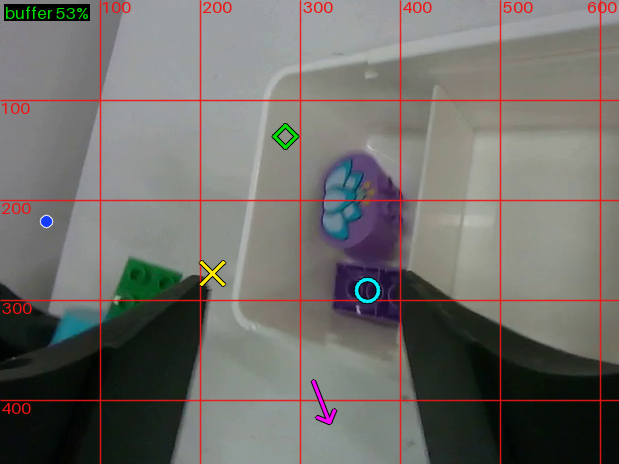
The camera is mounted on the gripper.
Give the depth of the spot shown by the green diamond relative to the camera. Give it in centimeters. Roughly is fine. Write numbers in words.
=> Twenty-four centimetres
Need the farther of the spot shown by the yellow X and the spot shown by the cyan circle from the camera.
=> The spot shown by the yellow X
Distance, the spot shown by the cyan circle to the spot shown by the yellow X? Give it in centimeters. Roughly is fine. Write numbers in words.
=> Eighteen centimetres
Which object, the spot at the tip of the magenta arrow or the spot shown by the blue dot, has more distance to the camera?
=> The spot shown by the blue dot
